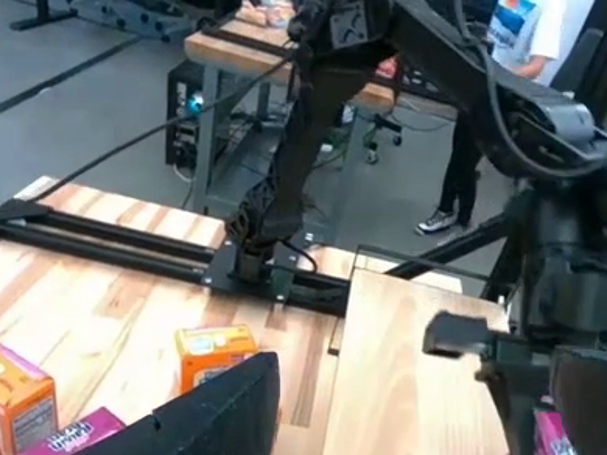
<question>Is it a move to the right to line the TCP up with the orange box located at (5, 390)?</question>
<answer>no</answer>
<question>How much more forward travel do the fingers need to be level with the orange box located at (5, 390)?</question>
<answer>roughly 25 centimetres</answer>
